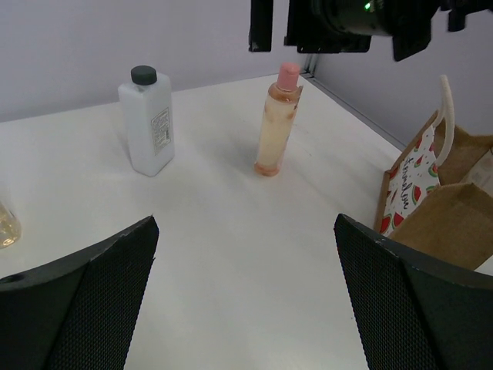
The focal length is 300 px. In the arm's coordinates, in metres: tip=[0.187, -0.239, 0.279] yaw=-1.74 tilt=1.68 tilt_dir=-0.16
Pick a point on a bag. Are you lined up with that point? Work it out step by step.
Bag: pixel (437, 215)
Spot straight below the gripper: below the picture
Offset right in the picture ≈ 0.286 m
Offset up in the picture ≈ 0.170 m
Picture right, in the arm's axes = (cos(yaw), sin(yaw)) = (cos(-1.74), sin(-1.74)) = (-0.168, -0.986)
Picture up, in the arm's axes = (-sin(yaw), cos(yaw)) = (0.986, -0.168)
Move = offset right · picture right + offset up · picture up = 0.286 · (-0.168, -0.986) + 0.170 · (0.986, -0.168) = (0.120, -0.311) m
Goal = tip + move = (0.187, -0.239) + (0.120, -0.311) = (0.307, -0.550) m
Length of the move = √(0.120² + (-0.311)²) = 0.333 m
Lined up (within 0.02 m)? 0.333 ≥ 0.02, so no
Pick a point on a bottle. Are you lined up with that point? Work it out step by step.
Bottle: pixel (144, 98)
Spot straight below the gripper: below the picture
Offset right in the picture ≈ -0.131 m
Offset up in the picture ≈ 0.296 m
Picture right, in the arm's axes = (cos(yaw), sin(yaw)) = (cos(-1.74), sin(-1.74)) = (-0.168, -0.986)
Picture up, in the arm's axes = (-sin(yaw), cos(yaw)) = (0.986, -0.168)
Move = offset right · picture right + offset up · picture up = -0.131 · (-0.168, -0.986) + 0.296 · (0.986, -0.168) = (0.314, 0.079) m
Goal = tip + move = (0.187, -0.239) + (0.314, 0.079) = (0.501, -0.160) m
Length of the move = √(0.314² + 0.079²) = 0.324 m
Lined up (within 0.02 m)? 0.324 ≥ 0.02, so no
